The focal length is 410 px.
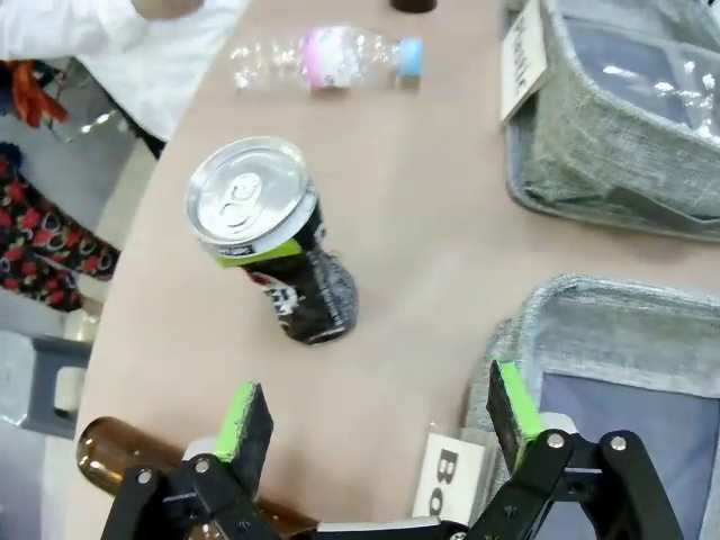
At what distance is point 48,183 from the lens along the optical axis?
63.83 inches

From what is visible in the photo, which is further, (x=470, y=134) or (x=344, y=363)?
(x=470, y=134)

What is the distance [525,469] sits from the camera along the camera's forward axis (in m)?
0.08

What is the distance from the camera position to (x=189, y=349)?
269 millimetres

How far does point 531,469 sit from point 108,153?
6.804 ft

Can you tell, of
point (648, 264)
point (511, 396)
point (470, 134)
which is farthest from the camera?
point (470, 134)

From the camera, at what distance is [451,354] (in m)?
0.25

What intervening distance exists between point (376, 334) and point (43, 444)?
164.4 centimetres

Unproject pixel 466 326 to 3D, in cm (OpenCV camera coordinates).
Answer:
(6.7, 3.2, 25.3)

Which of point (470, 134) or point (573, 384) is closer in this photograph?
point (573, 384)

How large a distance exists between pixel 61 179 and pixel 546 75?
85.17 inches

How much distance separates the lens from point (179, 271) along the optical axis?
0.29m

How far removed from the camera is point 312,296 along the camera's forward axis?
0.21 meters

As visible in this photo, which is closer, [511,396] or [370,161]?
[511,396]

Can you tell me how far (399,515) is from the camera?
0.711ft

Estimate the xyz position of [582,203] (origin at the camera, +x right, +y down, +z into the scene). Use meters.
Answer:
(0.152, -0.050, 0.249)

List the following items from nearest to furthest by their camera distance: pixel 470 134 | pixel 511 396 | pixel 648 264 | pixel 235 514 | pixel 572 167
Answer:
pixel 235 514 → pixel 511 396 → pixel 572 167 → pixel 648 264 → pixel 470 134

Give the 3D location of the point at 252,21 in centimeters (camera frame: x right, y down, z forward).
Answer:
(-12.5, -29.4, 39.7)

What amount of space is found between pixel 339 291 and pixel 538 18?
0.837 feet

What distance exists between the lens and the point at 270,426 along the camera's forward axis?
137mm

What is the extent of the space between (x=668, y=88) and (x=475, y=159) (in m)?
0.24

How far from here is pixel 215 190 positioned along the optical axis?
159mm

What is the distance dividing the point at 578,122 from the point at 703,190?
102 mm
